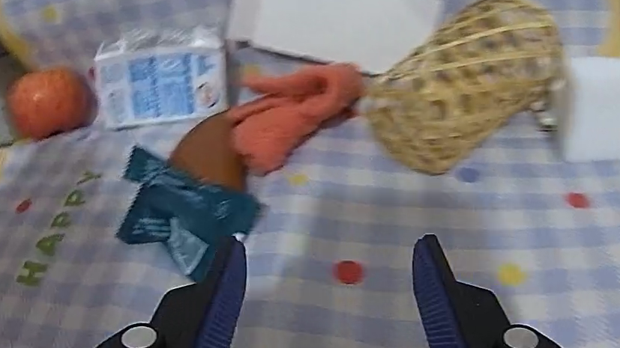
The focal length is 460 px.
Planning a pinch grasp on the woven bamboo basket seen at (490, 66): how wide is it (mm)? ~72 mm
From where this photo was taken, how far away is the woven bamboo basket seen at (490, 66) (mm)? ~268 mm
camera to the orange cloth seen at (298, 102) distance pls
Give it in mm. ~297 mm
